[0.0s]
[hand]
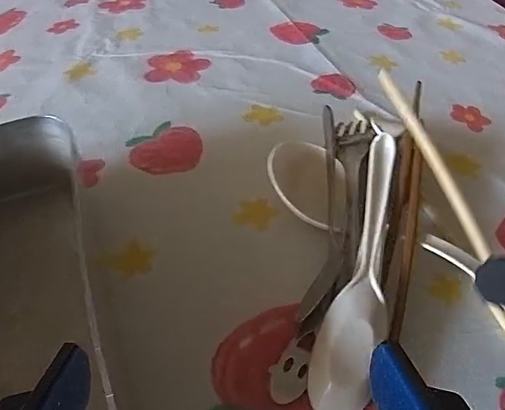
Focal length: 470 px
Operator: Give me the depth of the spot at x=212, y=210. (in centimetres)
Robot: 26.3
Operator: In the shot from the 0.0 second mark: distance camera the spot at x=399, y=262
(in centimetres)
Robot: 22.1
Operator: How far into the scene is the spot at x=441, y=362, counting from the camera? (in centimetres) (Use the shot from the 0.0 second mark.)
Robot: 19.9
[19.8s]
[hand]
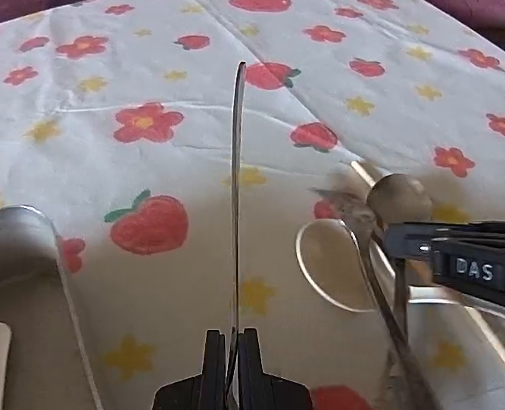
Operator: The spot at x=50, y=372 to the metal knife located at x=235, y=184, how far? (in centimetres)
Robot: 16.3
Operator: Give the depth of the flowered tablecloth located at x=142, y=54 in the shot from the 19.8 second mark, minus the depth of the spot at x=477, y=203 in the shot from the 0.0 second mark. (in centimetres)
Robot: 16.6
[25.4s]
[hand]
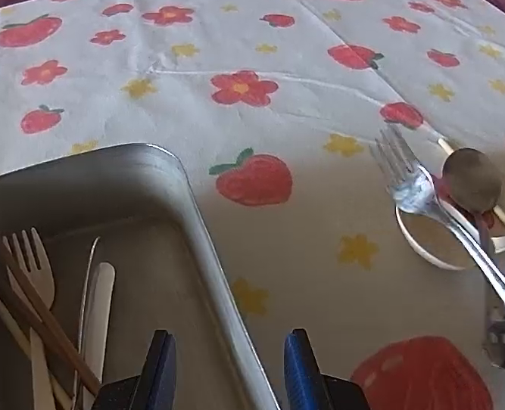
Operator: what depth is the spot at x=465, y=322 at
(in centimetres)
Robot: 22.8
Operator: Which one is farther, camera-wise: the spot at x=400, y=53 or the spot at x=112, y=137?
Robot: spot at x=400, y=53
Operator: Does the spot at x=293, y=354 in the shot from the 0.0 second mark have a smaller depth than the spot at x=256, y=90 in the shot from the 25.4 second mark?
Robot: Yes
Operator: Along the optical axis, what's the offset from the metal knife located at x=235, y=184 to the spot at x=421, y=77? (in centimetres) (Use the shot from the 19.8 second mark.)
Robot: 12.5
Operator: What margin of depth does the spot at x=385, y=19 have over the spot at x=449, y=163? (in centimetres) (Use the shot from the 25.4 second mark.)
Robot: 19.7
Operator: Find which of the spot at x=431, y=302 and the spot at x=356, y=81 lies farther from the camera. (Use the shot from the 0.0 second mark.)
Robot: spot at x=356, y=81
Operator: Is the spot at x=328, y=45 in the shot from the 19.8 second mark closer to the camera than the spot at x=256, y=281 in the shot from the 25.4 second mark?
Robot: No
